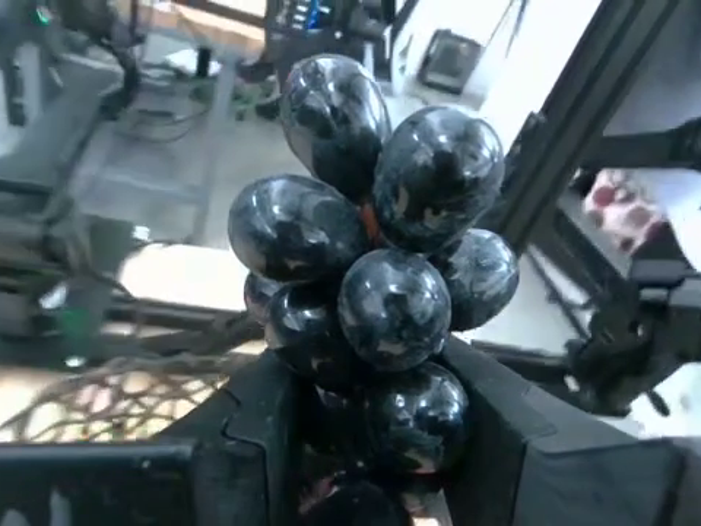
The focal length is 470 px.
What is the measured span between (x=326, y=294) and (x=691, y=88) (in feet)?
8.663

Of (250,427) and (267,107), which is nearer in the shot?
(250,427)

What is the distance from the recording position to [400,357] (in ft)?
0.248

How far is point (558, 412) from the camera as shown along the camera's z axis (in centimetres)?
6.8

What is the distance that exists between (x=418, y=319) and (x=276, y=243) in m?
0.025

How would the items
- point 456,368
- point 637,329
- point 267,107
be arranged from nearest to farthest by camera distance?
1. point 456,368
2. point 637,329
3. point 267,107

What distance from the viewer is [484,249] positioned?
90 millimetres

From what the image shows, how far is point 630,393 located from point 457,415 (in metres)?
0.576

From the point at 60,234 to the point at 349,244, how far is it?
0.318 metres

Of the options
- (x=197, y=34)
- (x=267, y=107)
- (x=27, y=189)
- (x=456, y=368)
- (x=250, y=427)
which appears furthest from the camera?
(x=267, y=107)

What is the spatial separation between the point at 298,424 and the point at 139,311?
1.317ft

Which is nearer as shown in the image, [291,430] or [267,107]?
[291,430]

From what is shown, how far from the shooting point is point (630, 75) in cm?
31.2

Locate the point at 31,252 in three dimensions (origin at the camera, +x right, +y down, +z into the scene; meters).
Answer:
(-0.227, -0.008, 0.318)

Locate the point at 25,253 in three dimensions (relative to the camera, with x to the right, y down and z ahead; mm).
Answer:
(-232, -7, 318)

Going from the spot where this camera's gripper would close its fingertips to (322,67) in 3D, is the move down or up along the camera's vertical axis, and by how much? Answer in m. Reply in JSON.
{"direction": "up", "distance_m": 0.054}

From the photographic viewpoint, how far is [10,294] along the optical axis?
0.351m

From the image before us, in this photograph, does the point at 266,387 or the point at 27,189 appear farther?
the point at 27,189

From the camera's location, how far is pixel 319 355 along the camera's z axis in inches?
3.15

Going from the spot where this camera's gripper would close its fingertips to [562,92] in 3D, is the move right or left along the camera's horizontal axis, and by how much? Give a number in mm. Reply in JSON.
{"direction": "right", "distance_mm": 137}

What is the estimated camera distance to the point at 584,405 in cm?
55.2

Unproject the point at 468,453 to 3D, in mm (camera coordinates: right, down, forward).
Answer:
(18, 30, 75)

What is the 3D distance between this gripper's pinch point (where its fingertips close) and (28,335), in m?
0.375

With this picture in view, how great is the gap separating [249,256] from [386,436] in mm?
37

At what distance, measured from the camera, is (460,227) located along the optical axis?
0.264 feet

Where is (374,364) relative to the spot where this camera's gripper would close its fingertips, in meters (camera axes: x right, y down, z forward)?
(0.002, -0.004, -0.033)

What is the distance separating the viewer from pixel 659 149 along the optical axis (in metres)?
0.533
